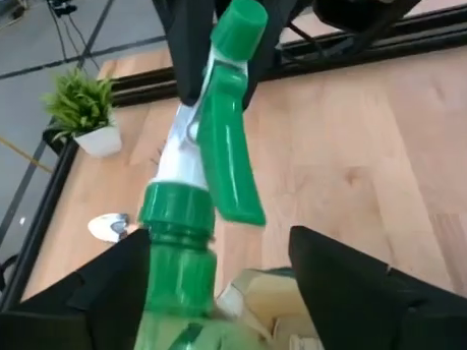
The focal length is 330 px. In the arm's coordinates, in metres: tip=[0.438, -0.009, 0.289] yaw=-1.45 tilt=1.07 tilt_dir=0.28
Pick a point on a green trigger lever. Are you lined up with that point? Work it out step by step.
Green trigger lever: at (227, 157)
Going straight down, the gripper lands at: (217, 238)
Error right in the picture: about 0.010 m
Error up in the picture: about 0.004 m
Picture right, in the arm's axes = (cos(yaw), sin(yaw)) = (cos(-1.45), sin(-1.45)) = (0.121, -0.993)
Picture up, in the arm's axes = (-sin(yaw), cos(yaw)) = (0.993, 0.121)
Move = error right * picture right + error up * picture up = 0.010 * (0.121, -0.993) + 0.004 * (0.993, 0.121) = (0.005, -0.009) m
Goal = tip + move = (0.438, -0.009) + (0.005, -0.009) = (0.443, -0.018) m
Length of the move = sqrt(0.005^2 + (-0.009)^2) = 0.010 m
Lined up (within 0.02 m)? 0.010 < 0.02, so yes
